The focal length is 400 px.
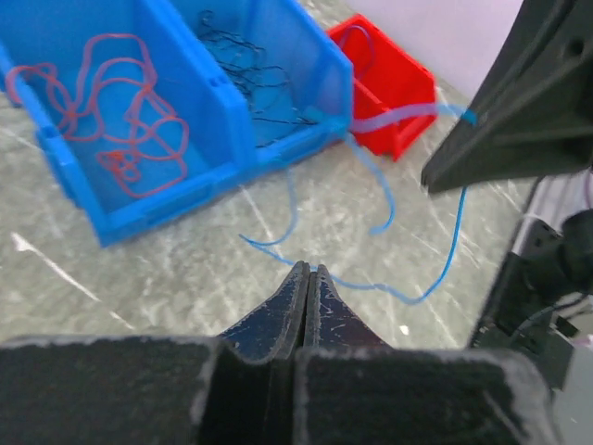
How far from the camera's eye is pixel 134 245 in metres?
0.406

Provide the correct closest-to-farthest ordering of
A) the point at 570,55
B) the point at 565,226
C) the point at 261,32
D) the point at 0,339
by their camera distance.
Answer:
the point at 570,55 → the point at 0,339 → the point at 565,226 → the point at 261,32

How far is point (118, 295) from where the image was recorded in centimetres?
38.1

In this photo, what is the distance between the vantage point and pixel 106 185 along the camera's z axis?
421mm

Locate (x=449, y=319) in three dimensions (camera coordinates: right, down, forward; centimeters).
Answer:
(18.2, 11.5, 46.0)

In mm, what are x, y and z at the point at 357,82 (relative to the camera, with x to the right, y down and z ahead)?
(75, -169, 482)

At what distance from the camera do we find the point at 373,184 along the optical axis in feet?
1.707

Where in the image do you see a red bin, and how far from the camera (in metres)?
(391, 88), 0.565 metres

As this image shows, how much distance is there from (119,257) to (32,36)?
236 millimetres

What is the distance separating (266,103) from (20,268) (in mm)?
322

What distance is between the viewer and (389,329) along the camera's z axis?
0.434m

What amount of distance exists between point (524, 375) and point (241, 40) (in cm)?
59.2

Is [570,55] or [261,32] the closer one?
[570,55]

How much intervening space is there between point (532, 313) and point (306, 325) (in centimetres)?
49.9

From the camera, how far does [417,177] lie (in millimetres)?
547

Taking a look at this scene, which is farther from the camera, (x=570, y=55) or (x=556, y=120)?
(x=556, y=120)

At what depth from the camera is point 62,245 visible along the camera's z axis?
0.389m

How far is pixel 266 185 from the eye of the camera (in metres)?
0.477
